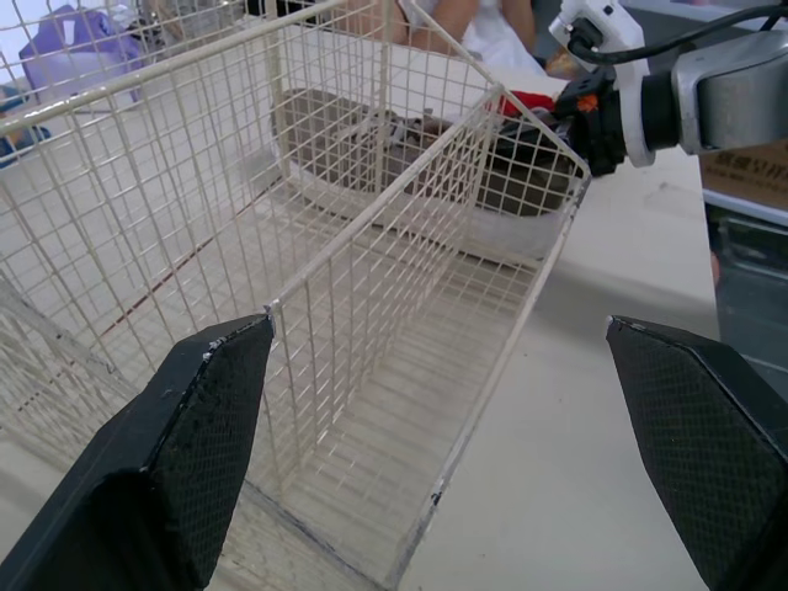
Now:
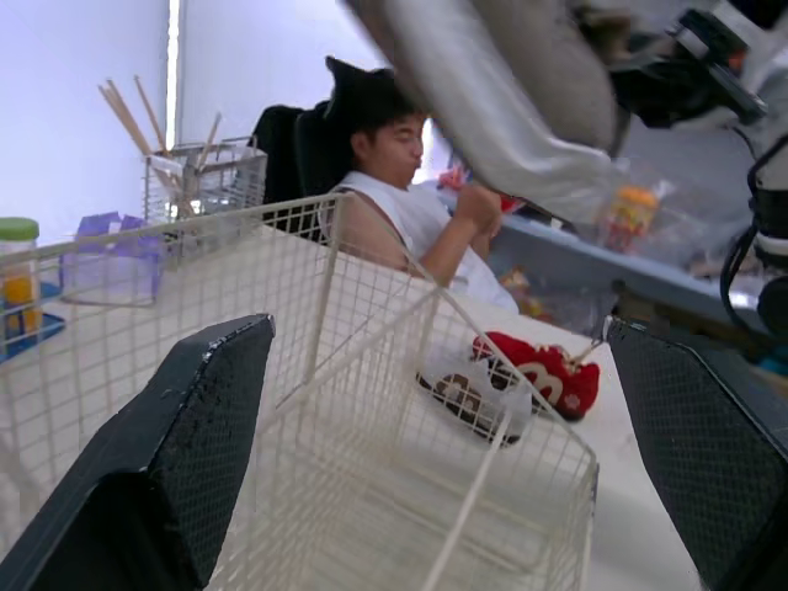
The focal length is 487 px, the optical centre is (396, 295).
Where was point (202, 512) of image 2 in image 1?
on the gripper
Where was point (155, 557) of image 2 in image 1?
on the gripper
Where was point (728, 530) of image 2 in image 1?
on the gripper
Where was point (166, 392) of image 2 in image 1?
on the gripper
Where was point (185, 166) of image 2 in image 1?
out of view
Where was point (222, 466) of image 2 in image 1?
on the gripper
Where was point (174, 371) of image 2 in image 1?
on the gripper
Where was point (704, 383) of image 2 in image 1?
on the gripper
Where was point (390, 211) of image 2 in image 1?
out of view
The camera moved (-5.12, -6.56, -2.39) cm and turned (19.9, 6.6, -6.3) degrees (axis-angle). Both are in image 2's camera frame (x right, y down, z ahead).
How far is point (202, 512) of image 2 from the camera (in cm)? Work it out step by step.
Match in image 1: it moves with the camera, so can't triangulate
Depth ≈ 6.8 cm
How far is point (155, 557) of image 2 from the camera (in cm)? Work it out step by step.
Match in image 1: it moves with the camera, so can't triangulate
Depth ≈ 6.1 cm
